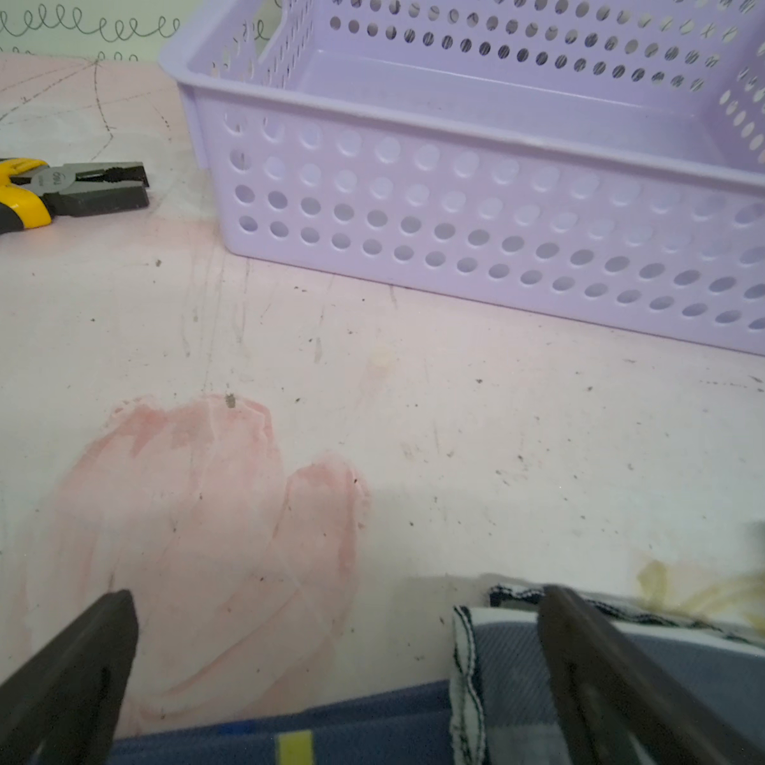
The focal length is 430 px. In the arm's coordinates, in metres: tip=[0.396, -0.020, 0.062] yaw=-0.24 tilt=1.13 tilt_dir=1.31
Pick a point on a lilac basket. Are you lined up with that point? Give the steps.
Lilac basket: at (584, 160)
Where the gripper would land if lowered straight down: (332, 647)
Gap right in the picture: about 0.082 m
Gap up in the picture: about 0.126 m
Picture right, in the arm's axes = (cos(yaw), sin(yaw)) = (cos(-0.24), sin(-0.24)) = (0.971, -0.238)
Picture up, in the arm's axes = (-sin(yaw), cos(yaw)) = (0.238, 0.971)
Move = gap right * picture right + gap up * picture up = 0.082 * (0.971, -0.238) + 0.126 * (0.238, 0.971) = (0.110, 0.103) m
Goal = tip + move = (0.396, -0.020) + (0.110, 0.103) = (0.506, 0.083) m
Length of the move = sqrt(0.110^2 + 0.103^2) = 0.151 m
Lined up (within 0.02 m)? 0.151 >= 0.02, so no
